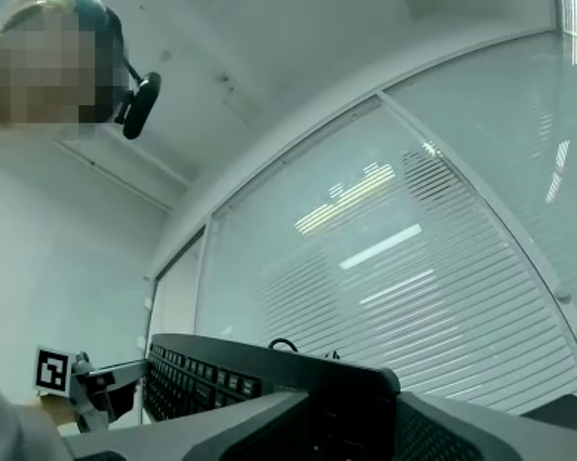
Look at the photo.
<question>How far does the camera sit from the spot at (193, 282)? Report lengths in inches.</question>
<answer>54.7</answer>
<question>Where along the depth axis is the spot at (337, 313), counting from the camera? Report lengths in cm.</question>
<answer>55.6</answer>
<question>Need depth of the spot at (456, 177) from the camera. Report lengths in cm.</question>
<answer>52.5</answer>
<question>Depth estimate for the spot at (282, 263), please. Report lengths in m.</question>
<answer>0.832</answer>
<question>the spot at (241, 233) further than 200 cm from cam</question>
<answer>nope</answer>
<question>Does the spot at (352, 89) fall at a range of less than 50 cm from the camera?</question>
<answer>nope</answer>
